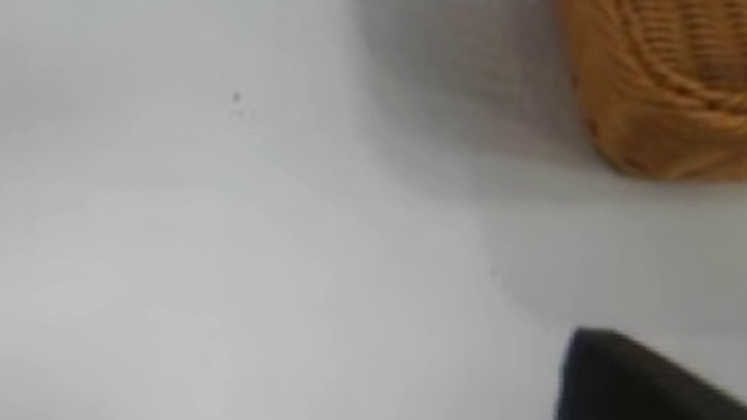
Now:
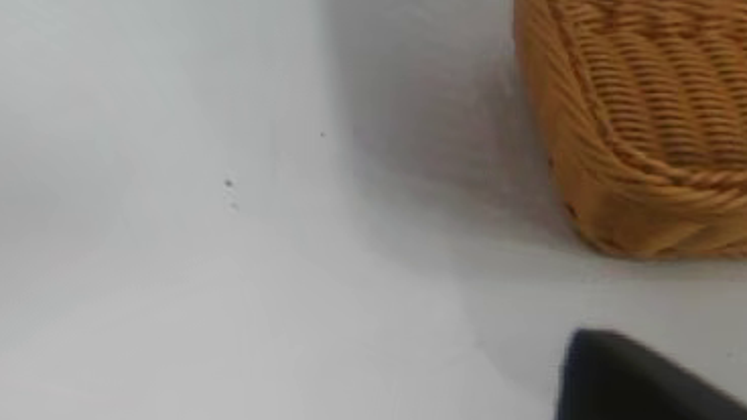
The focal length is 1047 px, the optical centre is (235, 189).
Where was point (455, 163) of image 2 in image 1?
[473, 74]
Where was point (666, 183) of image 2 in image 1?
[701, 107]
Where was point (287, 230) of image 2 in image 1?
[294, 146]
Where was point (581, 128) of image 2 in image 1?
[612, 47]
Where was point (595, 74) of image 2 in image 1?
out of view
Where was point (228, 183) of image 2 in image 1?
[233, 95]
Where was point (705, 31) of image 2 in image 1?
out of view
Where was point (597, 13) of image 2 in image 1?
out of view
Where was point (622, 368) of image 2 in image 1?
on the gripper
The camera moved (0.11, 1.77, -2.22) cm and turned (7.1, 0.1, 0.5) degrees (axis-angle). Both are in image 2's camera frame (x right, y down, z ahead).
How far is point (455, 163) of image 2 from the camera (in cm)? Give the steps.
Match in image 1: (473, 74)
Lens distortion: small
With the camera's turn undone = (473, 74) rotated by (-7.1, -0.1, -0.5) degrees = (469, 202)
Disparity in y = 202 − 163 = 39 px
Pixels from centre = 202 − 189 = 13 px
Depth = (focal length × move down − pixels from centre × move ahead) ÷ disparity = (1047 × 1.77 − 13 × (-2.22)) ÷ 39 = (1853.19 − (-28.86)) ÷ 39 = 1882.05 ÷ 39 = 48.3 cm
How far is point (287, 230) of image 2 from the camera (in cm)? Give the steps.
Match in image 1: (294, 146)
Lens distortion: small
With the camera's turn undone = (294, 146) rotated by (-7.1, -0.1, -0.5) degrees = (293, 275)
Disparity in y = 275 − 230 = 45 px
Pixels from centre = 275 − 189 = 86 px
Depth = (focal length × move down − pixels from centre × move ahead) ÷ disparity = (1047 × 1.77 − 86 × (-2.22)) ÷ 45 = (1853.19 − (-190.92)) ÷ 45 = 2044.11 ÷ 45 = 45.4 cm
